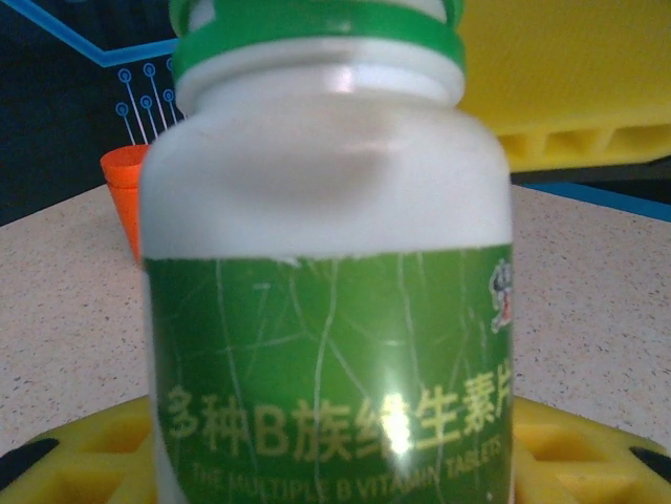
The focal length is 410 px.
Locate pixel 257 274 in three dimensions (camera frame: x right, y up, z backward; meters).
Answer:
(-0.009, -0.003, -0.045)

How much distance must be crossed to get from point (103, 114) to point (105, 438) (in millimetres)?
572

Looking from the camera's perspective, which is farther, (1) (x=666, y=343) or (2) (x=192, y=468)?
(1) (x=666, y=343)

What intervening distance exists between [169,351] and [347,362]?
0.070 ft

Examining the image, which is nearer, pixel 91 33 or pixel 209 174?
pixel 209 174

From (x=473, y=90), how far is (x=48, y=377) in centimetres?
34.7

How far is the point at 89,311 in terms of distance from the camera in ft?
1.156

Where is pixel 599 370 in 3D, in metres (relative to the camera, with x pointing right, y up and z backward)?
(0.186, -0.084, -0.285)

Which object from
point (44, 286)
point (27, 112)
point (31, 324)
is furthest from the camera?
point (27, 112)

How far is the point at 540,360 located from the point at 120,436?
0.296 meters

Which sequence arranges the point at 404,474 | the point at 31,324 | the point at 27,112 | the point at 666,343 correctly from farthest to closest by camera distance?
the point at 27,112, the point at 31,324, the point at 666,343, the point at 404,474

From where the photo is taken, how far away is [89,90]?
505mm

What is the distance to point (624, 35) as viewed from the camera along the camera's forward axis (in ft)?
0.208

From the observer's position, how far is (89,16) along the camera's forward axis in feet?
1.576

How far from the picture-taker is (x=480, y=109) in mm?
67

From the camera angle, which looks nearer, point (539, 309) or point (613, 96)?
point (613, 96)

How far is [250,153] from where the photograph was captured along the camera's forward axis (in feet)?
0.149

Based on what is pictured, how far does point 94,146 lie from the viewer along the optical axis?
0.531 metres

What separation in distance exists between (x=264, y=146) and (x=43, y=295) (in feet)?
1.379

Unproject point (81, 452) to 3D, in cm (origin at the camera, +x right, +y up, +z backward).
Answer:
(-3.8, -3.0, -6.1)

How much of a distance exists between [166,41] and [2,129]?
9.29 inches

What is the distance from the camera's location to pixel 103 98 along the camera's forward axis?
521mm

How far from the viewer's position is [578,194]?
0.498 m
